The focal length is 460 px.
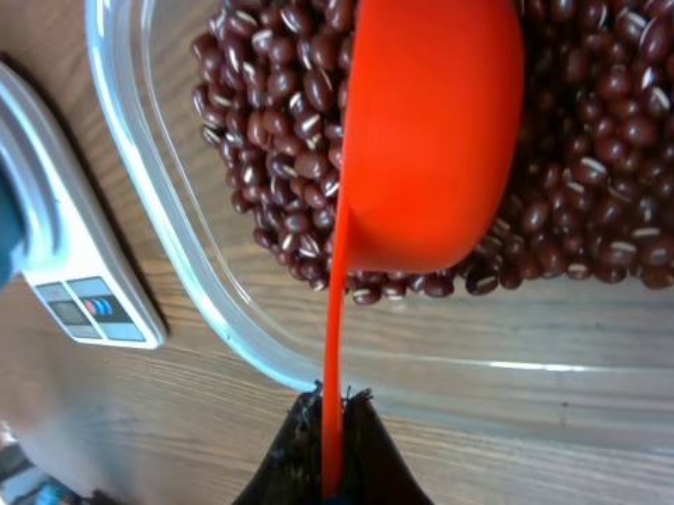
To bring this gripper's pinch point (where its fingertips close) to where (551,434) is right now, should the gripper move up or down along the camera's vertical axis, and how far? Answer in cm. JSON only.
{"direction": "down", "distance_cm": 3.4}

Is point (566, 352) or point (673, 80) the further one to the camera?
point (566, 352)

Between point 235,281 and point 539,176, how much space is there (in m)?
0.179

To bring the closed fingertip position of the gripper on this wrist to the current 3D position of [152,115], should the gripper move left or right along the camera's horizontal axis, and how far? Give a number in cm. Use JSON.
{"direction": "left", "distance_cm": 4.9}

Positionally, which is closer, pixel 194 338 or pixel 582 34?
pixel 582 34

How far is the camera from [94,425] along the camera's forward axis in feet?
1.792

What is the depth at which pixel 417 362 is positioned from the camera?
0.195 metres

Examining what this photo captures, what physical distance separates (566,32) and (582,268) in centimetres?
5.2

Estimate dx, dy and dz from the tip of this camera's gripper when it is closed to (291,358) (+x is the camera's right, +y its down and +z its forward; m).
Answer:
(-0.013, -0.006, 0.026)

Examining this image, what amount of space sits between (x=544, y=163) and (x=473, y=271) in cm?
3.1

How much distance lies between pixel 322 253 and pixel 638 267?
7.5cm

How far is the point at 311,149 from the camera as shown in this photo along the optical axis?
0.116m

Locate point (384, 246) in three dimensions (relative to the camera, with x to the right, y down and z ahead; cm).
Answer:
(1.0, -0.1, 9.3)

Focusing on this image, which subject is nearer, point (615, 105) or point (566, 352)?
point (615, 105)

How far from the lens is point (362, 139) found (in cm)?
8.7

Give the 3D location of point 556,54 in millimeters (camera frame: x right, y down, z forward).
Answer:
(50, -45, 101)

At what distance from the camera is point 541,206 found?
105 mm

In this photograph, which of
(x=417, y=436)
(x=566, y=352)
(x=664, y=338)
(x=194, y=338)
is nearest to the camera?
(x=664, y=338)

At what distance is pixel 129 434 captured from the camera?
0.477m

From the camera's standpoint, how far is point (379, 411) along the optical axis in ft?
0.733

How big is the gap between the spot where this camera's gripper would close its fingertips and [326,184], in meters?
0.056

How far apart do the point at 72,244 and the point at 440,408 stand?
0.250m

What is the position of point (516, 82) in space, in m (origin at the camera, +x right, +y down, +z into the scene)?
(0.035, -0.033, 0.088)

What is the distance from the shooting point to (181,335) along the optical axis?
0.312 m

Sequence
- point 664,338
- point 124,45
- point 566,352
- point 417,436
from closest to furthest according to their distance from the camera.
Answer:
point 124,45 < point 664,338 < point 566,352 < point 417,436

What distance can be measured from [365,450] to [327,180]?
6.9 cm

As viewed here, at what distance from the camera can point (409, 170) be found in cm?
8.7
